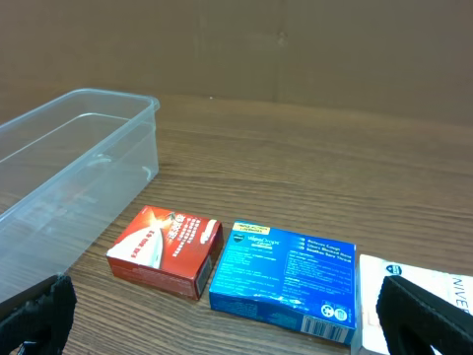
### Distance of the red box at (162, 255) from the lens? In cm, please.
27.9 cm

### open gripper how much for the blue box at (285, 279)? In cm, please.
11.1 cm

